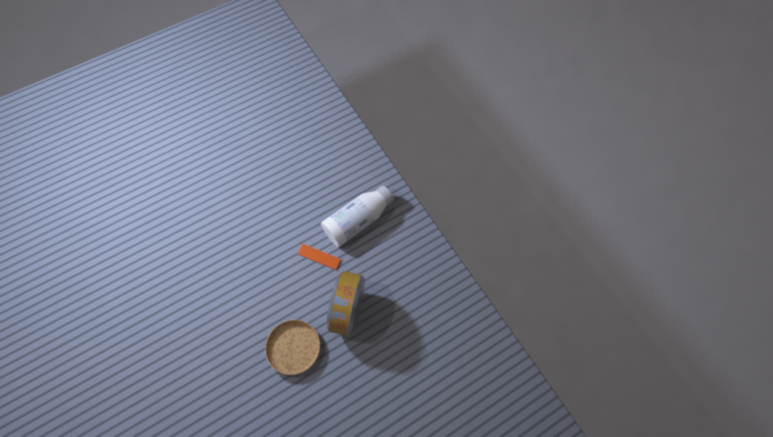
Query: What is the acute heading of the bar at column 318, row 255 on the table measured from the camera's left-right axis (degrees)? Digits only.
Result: 23
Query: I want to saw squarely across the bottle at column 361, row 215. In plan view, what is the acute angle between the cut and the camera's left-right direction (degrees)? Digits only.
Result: 49
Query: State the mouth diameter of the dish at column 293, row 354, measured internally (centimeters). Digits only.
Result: 7.3
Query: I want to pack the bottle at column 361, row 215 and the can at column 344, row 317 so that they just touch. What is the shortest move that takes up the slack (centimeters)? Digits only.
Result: 5.0
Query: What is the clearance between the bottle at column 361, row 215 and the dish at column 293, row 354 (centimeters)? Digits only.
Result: 12.0
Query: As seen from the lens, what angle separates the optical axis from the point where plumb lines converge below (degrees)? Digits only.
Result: 24
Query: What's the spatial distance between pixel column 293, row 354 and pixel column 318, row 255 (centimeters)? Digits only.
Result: 14.9
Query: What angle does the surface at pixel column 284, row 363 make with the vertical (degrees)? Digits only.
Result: 89
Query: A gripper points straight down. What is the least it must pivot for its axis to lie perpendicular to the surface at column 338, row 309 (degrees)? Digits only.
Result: 27
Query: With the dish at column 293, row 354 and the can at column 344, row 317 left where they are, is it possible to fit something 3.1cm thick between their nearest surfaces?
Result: No.
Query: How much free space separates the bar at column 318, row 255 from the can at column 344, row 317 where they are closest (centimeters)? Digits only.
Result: 3.2
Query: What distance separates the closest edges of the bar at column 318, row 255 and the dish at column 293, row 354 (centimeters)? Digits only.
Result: 9.0
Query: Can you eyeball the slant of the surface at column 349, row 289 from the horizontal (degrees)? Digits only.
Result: 11
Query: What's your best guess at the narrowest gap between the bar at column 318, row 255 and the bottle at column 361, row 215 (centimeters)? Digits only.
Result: 1.5
